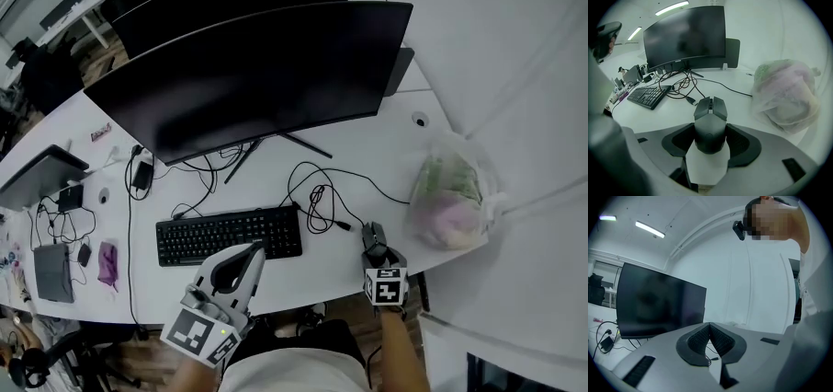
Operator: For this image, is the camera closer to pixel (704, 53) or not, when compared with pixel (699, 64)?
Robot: Yes
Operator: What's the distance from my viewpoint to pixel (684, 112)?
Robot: Around 15.5 cm
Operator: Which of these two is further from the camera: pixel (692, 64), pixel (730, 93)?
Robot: Pixel (692, 64)
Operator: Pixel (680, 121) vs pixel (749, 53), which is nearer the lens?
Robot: Pixel (680, 121)
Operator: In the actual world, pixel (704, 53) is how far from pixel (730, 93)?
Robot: Around 29.3 cm
